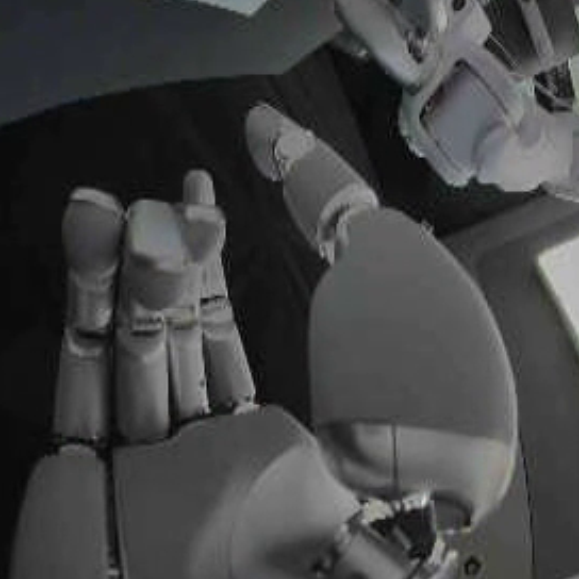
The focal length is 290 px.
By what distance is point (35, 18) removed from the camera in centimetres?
10.2

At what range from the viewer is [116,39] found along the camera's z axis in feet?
0.610

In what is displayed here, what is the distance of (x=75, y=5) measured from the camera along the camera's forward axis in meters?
0.121

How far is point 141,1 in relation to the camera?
0.166m

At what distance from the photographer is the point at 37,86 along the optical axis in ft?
0.505

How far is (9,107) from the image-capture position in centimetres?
14.4

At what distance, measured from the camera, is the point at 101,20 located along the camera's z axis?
0.152m

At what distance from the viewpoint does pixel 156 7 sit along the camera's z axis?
0.187 m
